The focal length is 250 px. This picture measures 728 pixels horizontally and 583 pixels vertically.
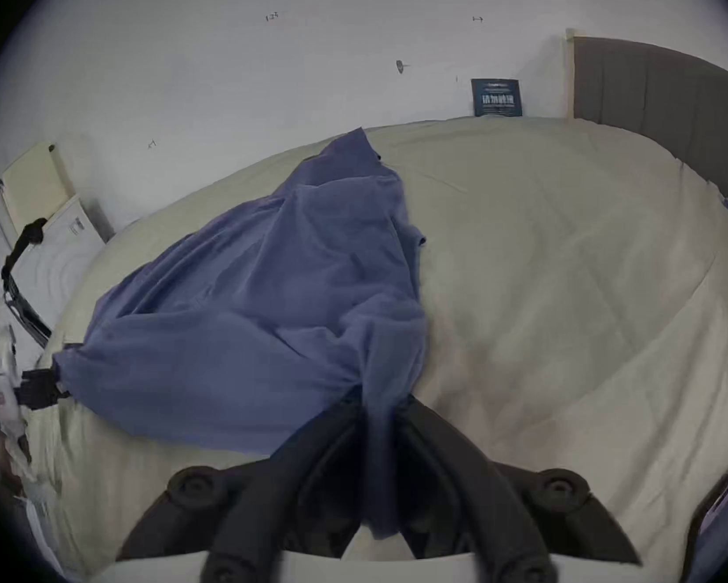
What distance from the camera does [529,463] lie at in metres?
0.086

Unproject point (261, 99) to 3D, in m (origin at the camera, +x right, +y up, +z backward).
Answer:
(-0.339, 0.598, -0.594)

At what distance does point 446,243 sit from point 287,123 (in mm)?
746

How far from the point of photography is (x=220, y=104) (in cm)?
58.7

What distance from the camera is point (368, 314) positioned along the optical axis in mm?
145

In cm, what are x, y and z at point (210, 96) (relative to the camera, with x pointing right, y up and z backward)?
(-52.9, 63.5, -56.0)

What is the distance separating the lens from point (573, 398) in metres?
0.097

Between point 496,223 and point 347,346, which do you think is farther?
point 496,223

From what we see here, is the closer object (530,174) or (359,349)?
(359,349)

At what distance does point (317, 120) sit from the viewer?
659 millimetres

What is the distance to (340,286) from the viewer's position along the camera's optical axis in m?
0.167

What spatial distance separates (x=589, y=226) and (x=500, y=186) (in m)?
0.112

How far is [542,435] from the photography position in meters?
0.092

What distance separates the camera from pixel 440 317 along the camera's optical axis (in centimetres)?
15.6

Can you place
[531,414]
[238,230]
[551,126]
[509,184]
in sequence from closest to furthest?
[531,414] → [509,184] → [238,230] → [551,126]

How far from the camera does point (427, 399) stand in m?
0.124

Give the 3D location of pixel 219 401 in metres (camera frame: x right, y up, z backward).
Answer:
(-0.101, -0.076, -0.145)

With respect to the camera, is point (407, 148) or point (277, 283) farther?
point (407, 148)

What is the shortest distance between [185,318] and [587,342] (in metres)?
0.310

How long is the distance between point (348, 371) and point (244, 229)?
9.49 inches

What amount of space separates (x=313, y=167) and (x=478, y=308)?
0.287 meters

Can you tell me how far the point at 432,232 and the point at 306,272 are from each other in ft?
0.382

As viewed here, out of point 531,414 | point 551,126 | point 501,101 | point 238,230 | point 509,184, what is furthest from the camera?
point 501,101
